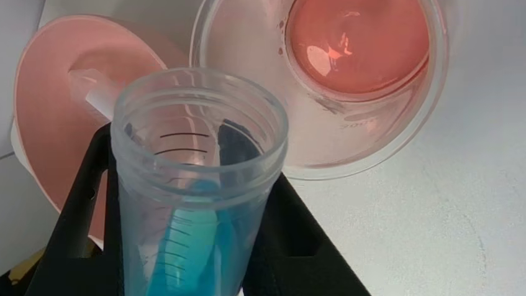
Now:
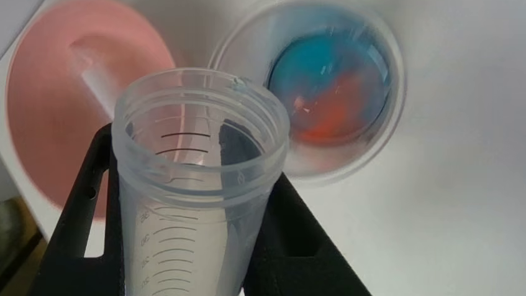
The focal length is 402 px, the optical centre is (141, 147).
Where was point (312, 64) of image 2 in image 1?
[332, 11]
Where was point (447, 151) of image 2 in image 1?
out of view
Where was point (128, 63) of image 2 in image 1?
[132, 69]
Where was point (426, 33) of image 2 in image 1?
out of view
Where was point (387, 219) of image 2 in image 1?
[478, 170]
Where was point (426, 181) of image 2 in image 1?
[521, 111]
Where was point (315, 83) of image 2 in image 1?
[341, 31]
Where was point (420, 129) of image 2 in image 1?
[493, 49]
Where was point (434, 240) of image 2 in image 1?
out of view
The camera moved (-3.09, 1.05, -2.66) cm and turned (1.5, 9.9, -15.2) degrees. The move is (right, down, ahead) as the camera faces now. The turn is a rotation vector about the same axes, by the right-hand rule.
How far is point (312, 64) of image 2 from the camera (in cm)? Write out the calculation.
In image 1: (332, 11)
Lens distortion: small
Corrected for the turn = (332, 11) rotated by (-1.5, -9.9, 15.2) degrees = (277, 73)
Disparity in x = 277 - 312 = -35 px
Pixels from centre = 277 - 141 = 136 px
Depth = (focal length * move right - pixels from centre * move ahead) / disparity = (402 * (-3.09) - 136 * (-2.66)) / (-35) = (-1242.18 - (-361.76)) / (-35) = -880.42 / (-35) = 25.2 cm
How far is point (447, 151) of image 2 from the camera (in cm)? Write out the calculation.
In image 1: out of view, so can't triangulate
Estimated depth ≈ 22.6 cm
